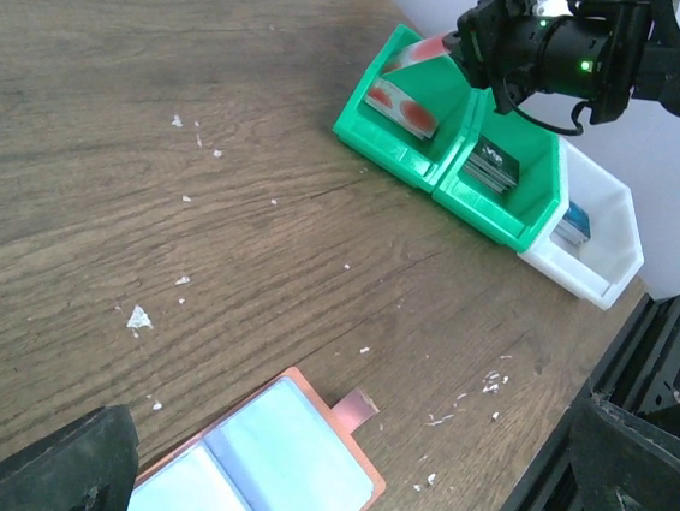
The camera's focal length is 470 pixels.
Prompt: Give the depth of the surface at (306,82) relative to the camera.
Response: 54.1 centimeters.

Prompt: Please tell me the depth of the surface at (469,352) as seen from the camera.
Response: 42.4 centimeters.

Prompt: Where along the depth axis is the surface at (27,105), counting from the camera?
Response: 35.9 centimeters.

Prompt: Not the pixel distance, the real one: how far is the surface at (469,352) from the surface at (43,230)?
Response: 34.8 centimeters.

